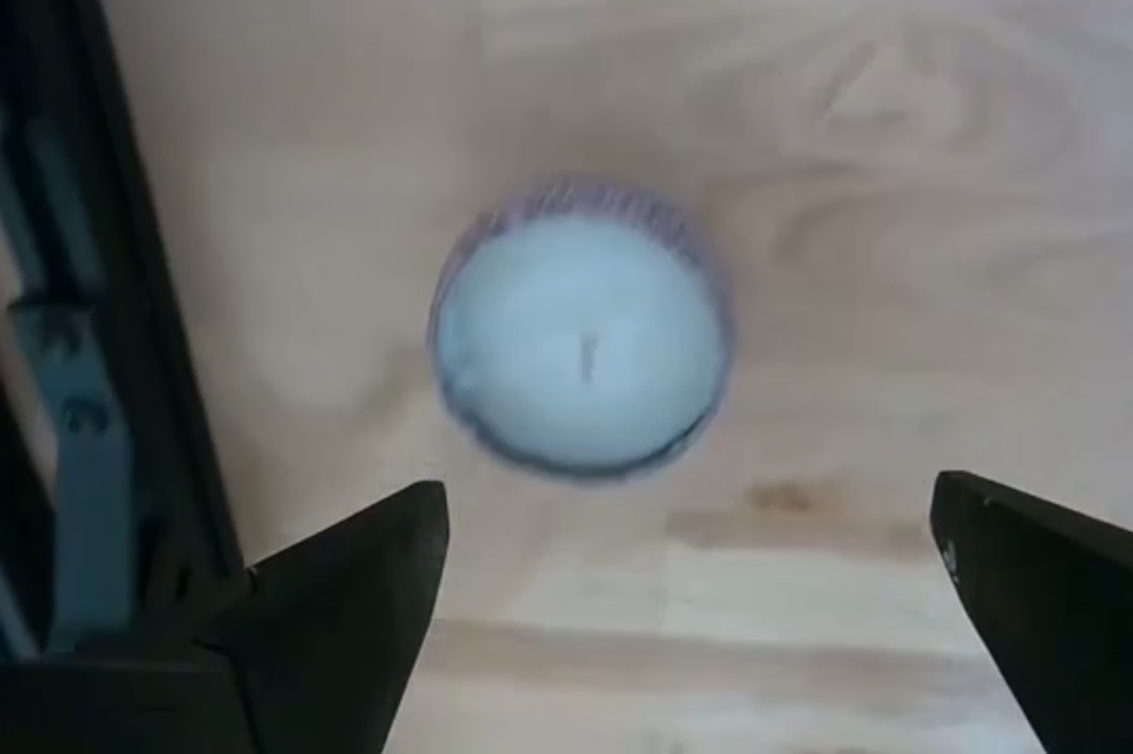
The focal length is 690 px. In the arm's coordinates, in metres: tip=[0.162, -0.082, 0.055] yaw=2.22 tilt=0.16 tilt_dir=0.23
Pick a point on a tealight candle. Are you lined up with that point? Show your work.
Tealight candle: pixel (581, 354)
Going straight down, the gripper lands at: (683, 397)
Offset right in the picture ≈ -0.021 m
Offset up in the picture ≈ 0.009 m
Picture right, in the arm's axes = (cos(yaw), sin(yaw)) = (cos(2.22), sin(2.22)) = (-0.605, 0.797)
Picture up, in the arm's axes = (-sin(yaw), cos(yaw)) = (-0.797, -0.605)
Move = offset right * picture right + offset up * picture up = -0.021 * (-0.605, 0.797) + 0.009 * (-0.797, -0.605) = (0.006, -0.022) m
Goal = tip + move = (0.162, -0.082) + (0.006, -0.022) = (0.168, -0.104) m
Length of the move = sqrt(0.006^2 + (-0.022)^2) = 0.023 m
Lined up (within 0.02 m)? 0.023 >= 0.02, so no
